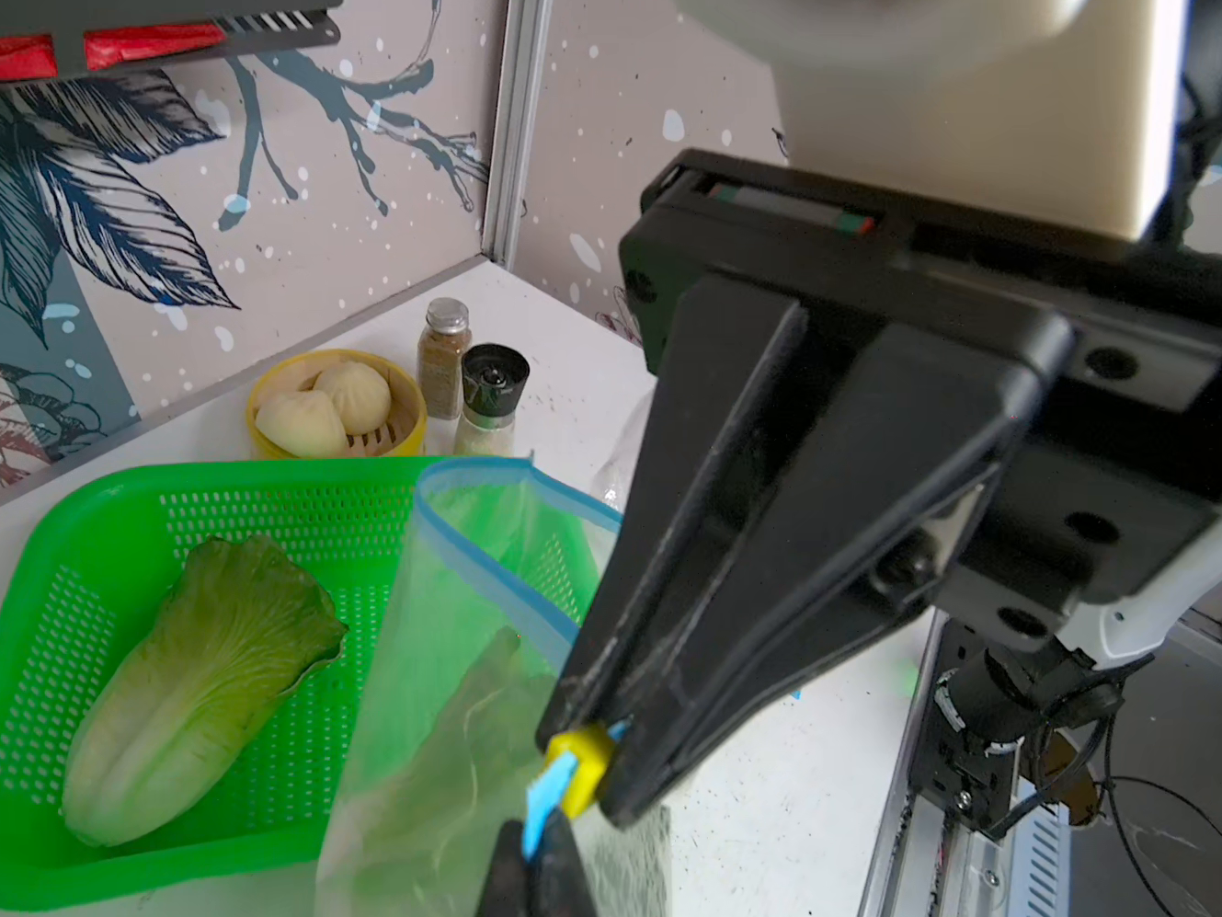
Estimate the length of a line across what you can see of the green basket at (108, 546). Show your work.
True size ≈ 26.7 cm
Edge pixels: (102, 899), (234, 463)
Size in pixels = √((234 − 102)² + (899 − 463)²) = 456 px
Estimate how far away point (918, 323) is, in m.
0.087
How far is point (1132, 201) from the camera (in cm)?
7.9
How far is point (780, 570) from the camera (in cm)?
8.7
